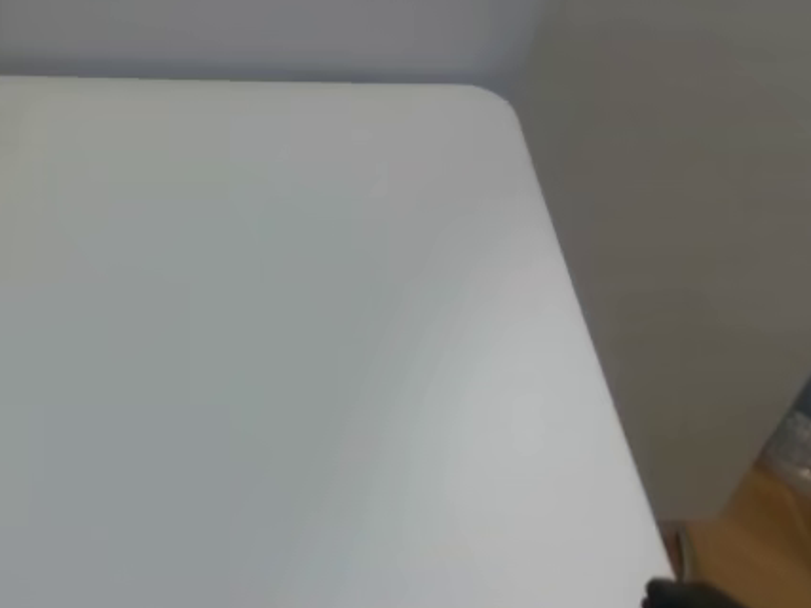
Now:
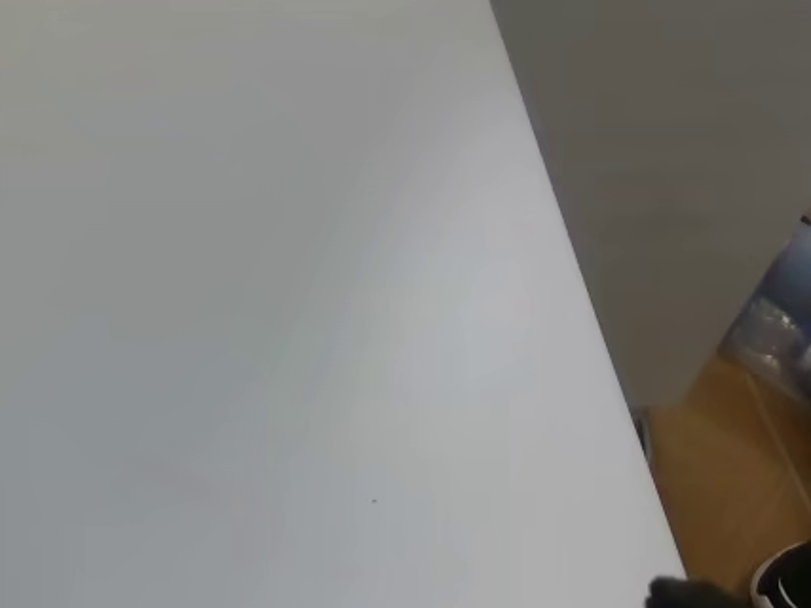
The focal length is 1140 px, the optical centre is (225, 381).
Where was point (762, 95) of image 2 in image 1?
[795, 224]
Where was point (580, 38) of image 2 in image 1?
[614, 167]
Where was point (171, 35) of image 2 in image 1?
[223, 170]
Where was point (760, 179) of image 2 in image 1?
[794, 303]
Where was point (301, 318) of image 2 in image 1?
[340, 449]
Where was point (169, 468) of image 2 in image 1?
[211, 595]
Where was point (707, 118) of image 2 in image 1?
[740, 244]
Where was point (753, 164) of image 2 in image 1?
[786, 288]
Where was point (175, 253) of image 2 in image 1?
[222, 382]
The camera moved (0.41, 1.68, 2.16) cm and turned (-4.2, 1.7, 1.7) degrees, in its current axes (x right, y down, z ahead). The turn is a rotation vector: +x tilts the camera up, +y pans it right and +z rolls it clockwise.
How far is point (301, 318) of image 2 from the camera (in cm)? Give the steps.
Match in image 1: (340, 449)
Lens distortion: small
Corrected for the turn = (340, 449) rotated by (4.2, -1.7, -1.7) degrees = (306, 362)
Disparity in y = 362 - 318 = 44 px
Pixels from centre = 362 - 381 = -19 px
Depth = (focal length * move down - pixels from centre * move ahead) / disparity = (1140 * 1.68 - (-19) * 2.16) / 44 = (1915.2 - (-41.04)) / 44 = 1956.24 / 44 = 44.5 cm
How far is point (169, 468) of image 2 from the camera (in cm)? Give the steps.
Match in image 1: (211, 595)
Lens distortion: small
Corrected for the turn = (211, 595) rotated by (4.2, -1.7, -1.7) degrees = (183, 510)
Disparity in y = 510 - 468 = 42 px
Pixels from centre = 510 - 381 = 129 px
Depth = (focal length * move down - pixels from centre * move ahead) / disparity = (1140 * 1.68 - 129 * 2.16) / 42 = (1915.2 - 278.64) / 42 = 1636.56 / 42 = 39.0 cm
